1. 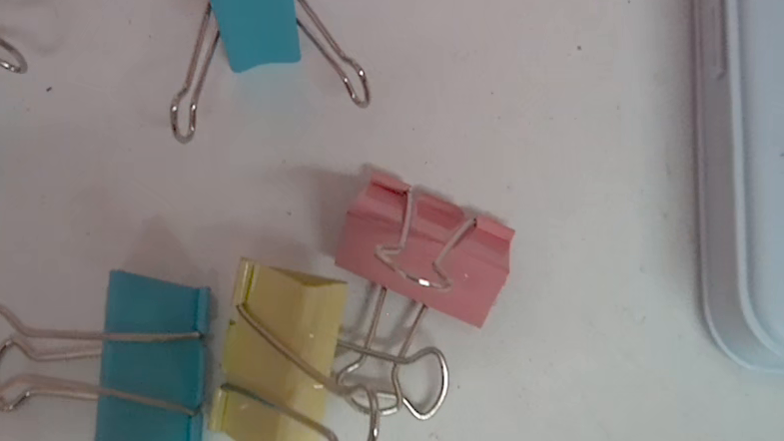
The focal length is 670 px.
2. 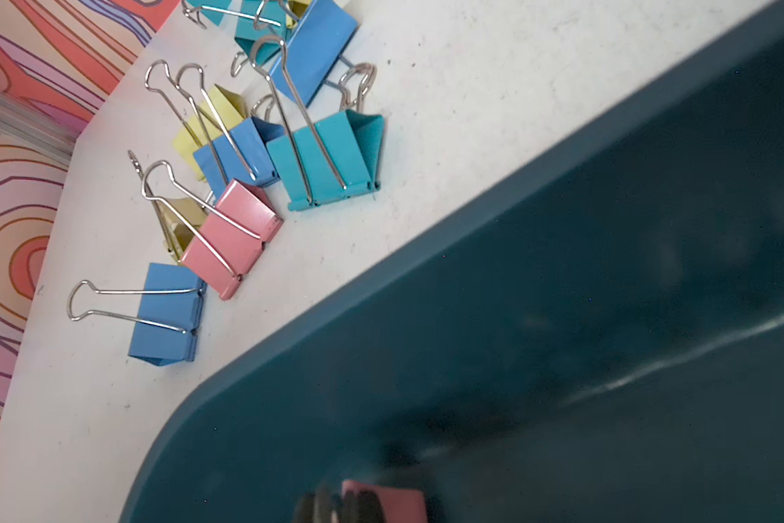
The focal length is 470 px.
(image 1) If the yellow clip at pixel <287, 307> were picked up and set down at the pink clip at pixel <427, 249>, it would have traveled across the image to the right.
